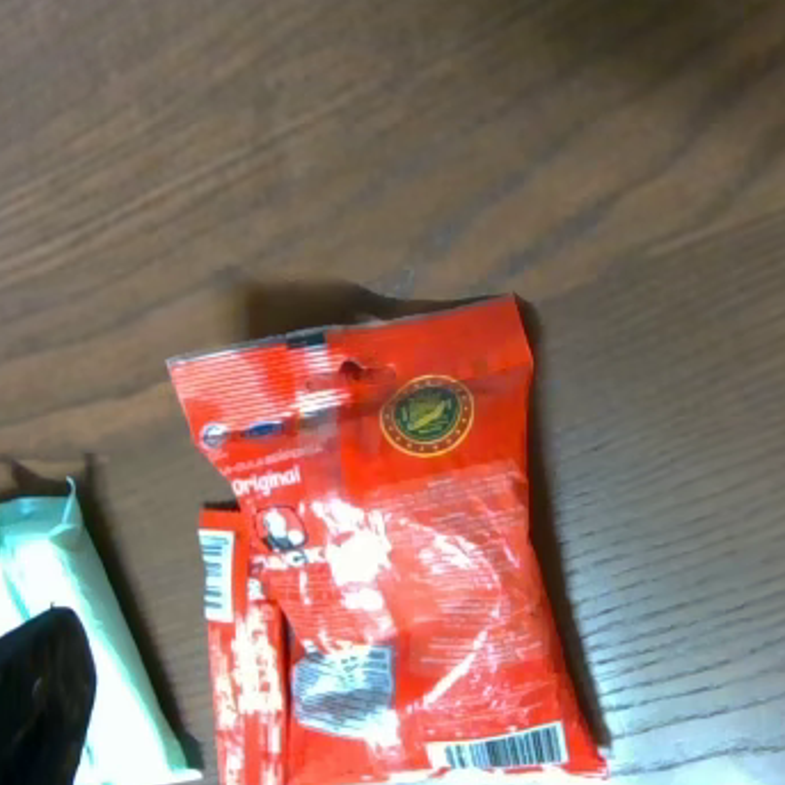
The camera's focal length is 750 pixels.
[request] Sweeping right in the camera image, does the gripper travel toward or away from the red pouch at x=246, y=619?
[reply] away from
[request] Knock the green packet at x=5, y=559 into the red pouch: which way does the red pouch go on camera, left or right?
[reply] right
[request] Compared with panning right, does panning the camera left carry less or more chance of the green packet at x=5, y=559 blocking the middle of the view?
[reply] more
